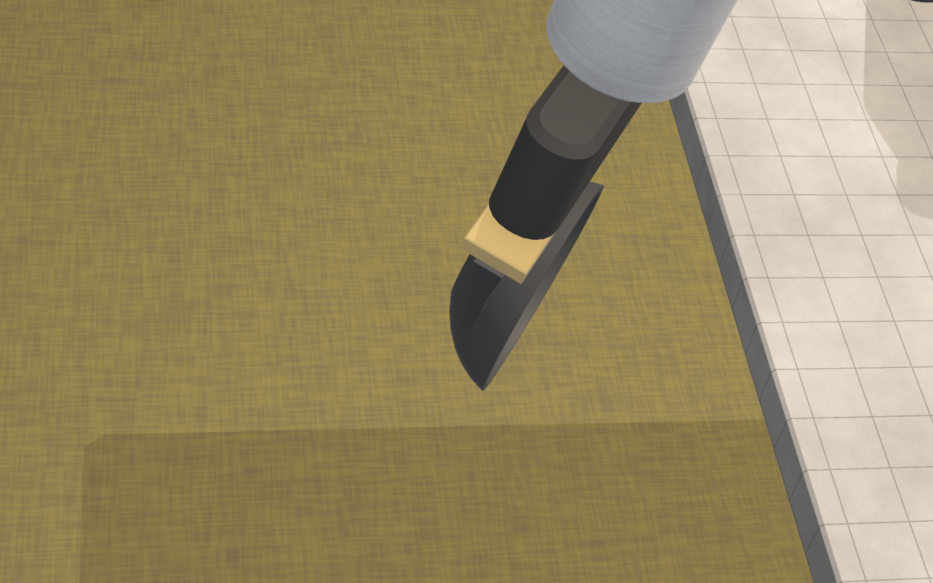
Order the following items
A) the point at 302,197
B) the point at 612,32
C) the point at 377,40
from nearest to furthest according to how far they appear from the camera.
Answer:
the point at 612,32 → the point at 302,197 → the point at 377,40

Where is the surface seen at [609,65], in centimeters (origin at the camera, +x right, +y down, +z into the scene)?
(4.5, -7.0, 51.3)

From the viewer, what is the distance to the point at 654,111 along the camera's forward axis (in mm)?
2395

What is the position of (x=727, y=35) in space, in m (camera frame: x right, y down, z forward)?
(0.173, -0.169, 1.085)

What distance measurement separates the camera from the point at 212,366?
6.498 feet

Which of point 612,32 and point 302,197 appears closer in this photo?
point 612,32

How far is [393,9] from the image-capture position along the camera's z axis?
2.47m

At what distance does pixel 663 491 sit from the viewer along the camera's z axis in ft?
6.38

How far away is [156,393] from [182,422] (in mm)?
53

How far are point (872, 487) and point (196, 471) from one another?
115.6cm

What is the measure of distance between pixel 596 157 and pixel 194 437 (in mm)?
1446

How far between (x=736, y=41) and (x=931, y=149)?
145mm

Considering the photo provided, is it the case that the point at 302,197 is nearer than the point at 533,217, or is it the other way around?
the point at 533,217

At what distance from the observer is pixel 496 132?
91.40 inches

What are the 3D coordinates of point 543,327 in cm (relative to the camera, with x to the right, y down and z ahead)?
(9.8, 4.6, 209.0)

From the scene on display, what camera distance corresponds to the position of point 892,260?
3.162 ft

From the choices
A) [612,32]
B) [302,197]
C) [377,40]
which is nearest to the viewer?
[612,32]

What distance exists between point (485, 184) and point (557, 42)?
1727 millimetres

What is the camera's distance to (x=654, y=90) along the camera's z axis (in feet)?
1.71

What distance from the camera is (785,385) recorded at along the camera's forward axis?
2.917 ft

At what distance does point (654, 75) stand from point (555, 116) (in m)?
0.03

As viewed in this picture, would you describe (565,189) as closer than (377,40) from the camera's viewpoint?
Yes

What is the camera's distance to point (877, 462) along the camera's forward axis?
0.86 metres
